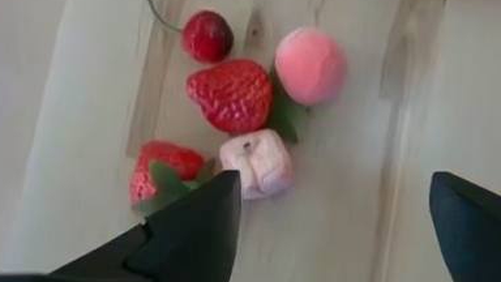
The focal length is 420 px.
Suppose someone exchanges the positions of the peach-pink ball and the cherry at [208, 35]; where would the cherry at [208, 35] sit relative to the peach-pink ball in the photo, right or left? right
Making a two-panel strip of the peach-pink ball and the cherry at [208, 35] arranged as they are in the photo, which panel goes on the right, the cherry at [208, 35] or the peach-pink ball? the peach-pink ball
